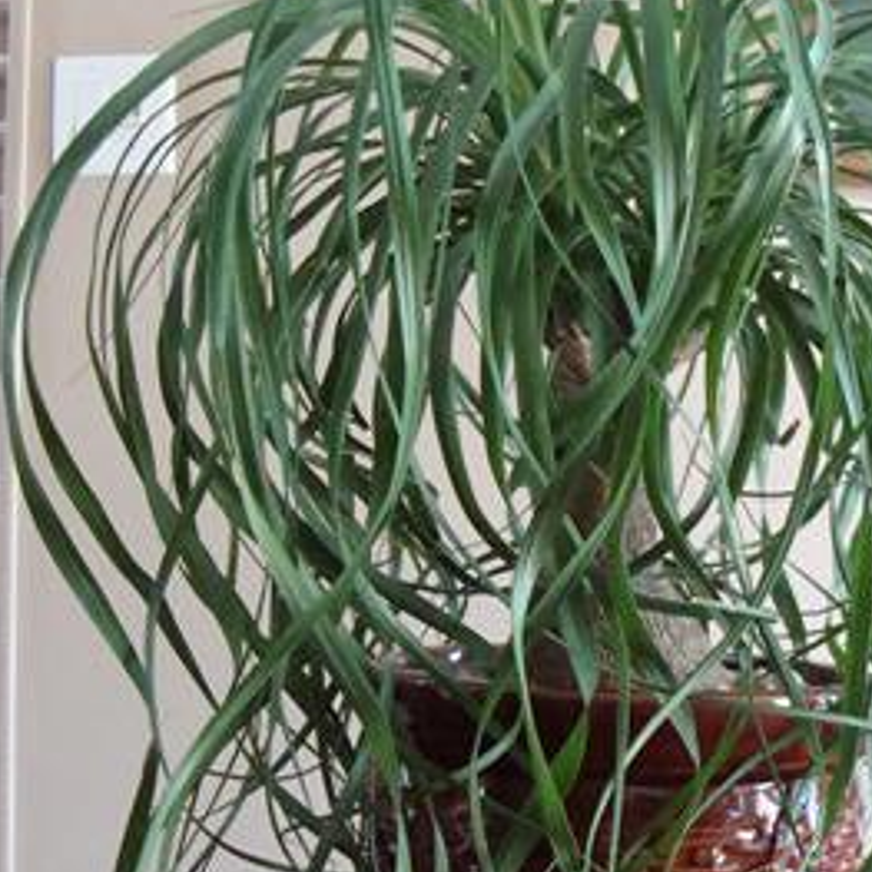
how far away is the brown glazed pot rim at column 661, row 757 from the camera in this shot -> Looks like 1143 mm.
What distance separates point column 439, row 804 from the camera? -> Approximately 1177 mm.
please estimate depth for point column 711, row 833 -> Somewhere near 1160 mm.
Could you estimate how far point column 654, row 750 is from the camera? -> 1142 mm from the camera.
